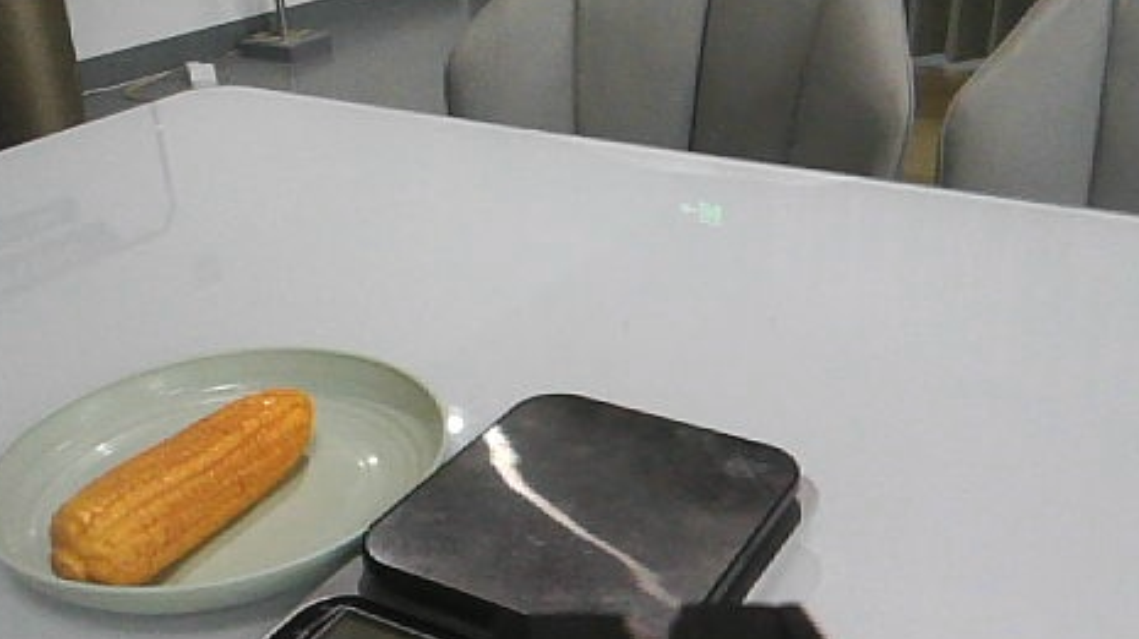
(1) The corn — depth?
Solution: 0.486 meters
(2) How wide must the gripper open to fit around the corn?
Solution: 0.044 meters
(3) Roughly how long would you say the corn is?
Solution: 0.130 meters
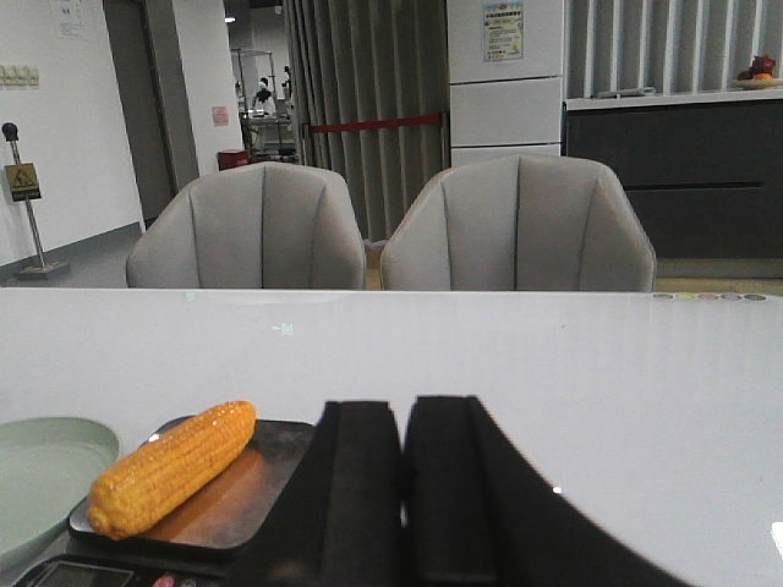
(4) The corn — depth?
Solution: 0.375 meters
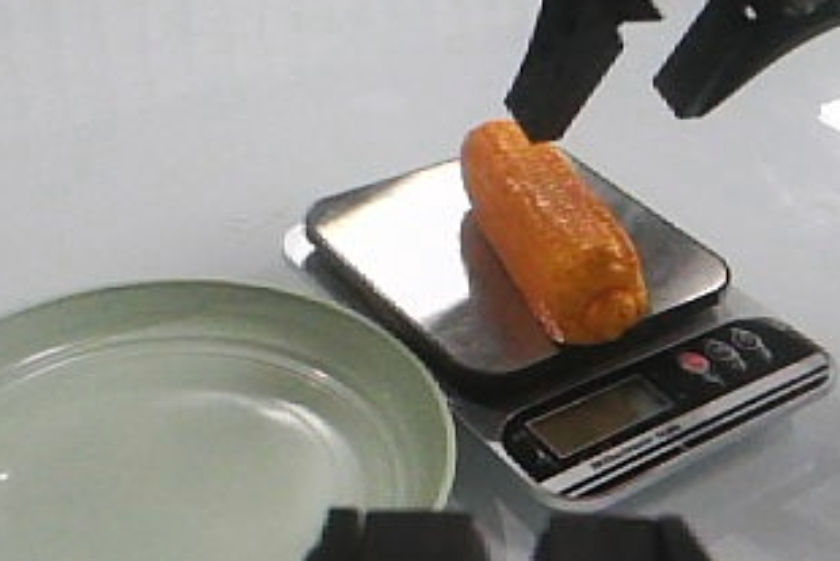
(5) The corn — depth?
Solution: 0.478 meters
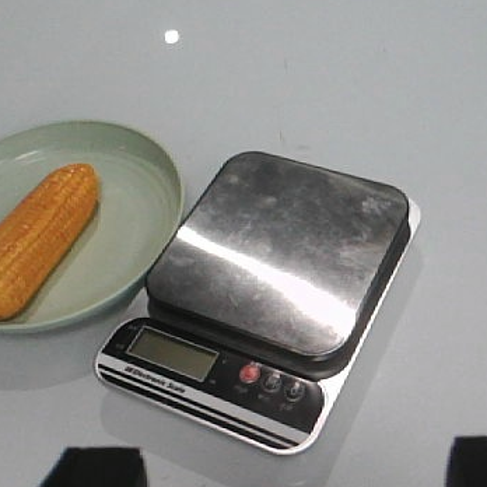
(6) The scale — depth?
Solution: 0.404 meters
